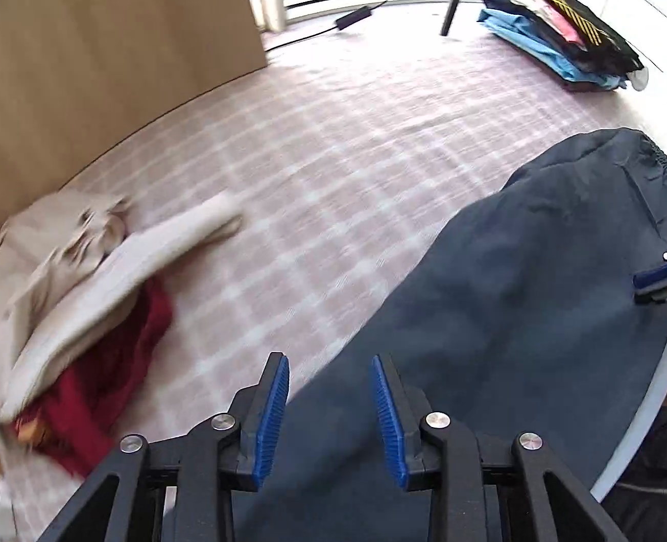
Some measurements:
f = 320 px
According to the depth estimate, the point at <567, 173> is 228 mm from the camera.
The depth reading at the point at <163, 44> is 246 mm.
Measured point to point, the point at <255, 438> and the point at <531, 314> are 197 mm apart.
